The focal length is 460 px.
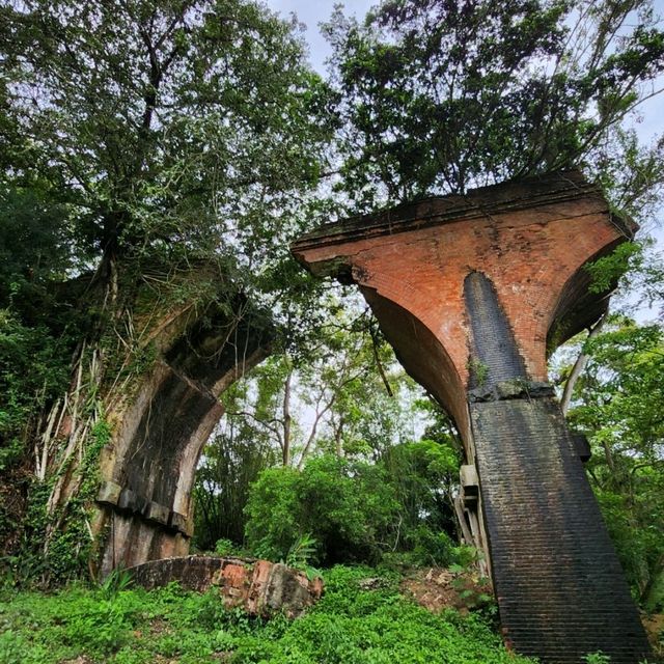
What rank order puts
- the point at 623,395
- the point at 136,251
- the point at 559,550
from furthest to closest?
the point at 136,251 > the point at 623,395 > the point at 559,550

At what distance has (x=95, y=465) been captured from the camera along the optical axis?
652cm

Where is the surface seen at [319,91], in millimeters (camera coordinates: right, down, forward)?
(-264, -4893, 9391)

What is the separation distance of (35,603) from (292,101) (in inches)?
358

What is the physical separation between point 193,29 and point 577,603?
428 inches

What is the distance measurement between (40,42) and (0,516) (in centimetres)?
704

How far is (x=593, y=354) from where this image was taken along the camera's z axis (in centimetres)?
606

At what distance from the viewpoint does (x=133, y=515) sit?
7250 millimetres

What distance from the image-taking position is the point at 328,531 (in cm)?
853

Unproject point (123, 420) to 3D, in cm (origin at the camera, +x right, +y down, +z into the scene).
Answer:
(-326, 139, 721)

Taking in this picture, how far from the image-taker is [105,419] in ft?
22.9

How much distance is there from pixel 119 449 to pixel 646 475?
33.8ft

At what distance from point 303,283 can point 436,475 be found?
20.2 feet

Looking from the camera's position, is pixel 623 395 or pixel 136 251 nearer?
pixel 623 395

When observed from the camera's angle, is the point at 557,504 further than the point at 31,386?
No

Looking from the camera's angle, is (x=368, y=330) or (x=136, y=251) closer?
(x=136, y=251)

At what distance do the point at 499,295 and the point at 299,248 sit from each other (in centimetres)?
363

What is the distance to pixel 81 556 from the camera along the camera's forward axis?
588cm

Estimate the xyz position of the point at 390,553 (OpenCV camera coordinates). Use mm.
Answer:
(1037, 3919, 8156)

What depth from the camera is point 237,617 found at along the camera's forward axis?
4.80 metres

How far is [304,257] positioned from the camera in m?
8.46

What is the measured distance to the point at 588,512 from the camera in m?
5.19

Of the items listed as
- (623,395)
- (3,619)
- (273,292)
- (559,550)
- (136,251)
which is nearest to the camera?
(3,619)
